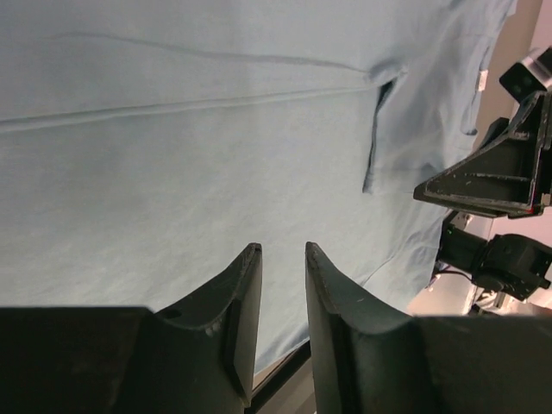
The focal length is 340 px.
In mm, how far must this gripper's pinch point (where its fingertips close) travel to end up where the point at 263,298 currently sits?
157

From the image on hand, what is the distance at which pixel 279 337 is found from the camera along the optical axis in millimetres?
335

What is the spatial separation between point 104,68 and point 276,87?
0.339ft

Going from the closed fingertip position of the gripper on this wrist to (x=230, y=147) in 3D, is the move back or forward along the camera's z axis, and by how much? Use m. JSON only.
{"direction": "forward", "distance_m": 0.061}

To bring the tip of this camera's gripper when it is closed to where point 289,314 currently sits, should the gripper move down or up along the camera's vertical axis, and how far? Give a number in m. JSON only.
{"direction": "down", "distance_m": 0.086}

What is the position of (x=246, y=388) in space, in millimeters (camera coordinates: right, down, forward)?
(-9, 46, 86)

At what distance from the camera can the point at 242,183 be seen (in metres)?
0.228

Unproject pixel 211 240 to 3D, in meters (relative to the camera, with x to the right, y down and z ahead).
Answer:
(-0.046, 0.022, 0.228)

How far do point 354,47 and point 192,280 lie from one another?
8.15 inches

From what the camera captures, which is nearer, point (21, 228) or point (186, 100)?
point (21, 228)

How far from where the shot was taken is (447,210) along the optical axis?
542 mm

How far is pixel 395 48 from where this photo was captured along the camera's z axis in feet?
0.943

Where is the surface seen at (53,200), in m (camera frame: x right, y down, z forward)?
(-0.104, -0.003, 0.152)

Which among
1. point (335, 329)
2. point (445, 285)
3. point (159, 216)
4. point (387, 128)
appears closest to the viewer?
point (335, 329)

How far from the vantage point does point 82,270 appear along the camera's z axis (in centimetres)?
17.4

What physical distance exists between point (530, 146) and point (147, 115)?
300 millimetres

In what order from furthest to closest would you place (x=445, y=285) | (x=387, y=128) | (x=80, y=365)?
(x=445, y=285) → (x=387, y=128) → (x=80, y=365)

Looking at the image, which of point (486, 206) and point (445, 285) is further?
point (445, 285)

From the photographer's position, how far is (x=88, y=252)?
17.2 centimetres

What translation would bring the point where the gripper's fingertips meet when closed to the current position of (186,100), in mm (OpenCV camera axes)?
(-51, -76, 29)

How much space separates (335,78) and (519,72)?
0.204m

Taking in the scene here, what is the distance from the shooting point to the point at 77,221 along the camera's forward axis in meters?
0.163

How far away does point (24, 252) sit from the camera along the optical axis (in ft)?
0.500

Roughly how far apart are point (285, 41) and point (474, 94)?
0.354 metres

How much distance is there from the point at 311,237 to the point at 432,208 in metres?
0.275

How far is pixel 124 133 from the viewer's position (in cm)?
16.3

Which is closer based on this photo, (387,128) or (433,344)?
(433,344)
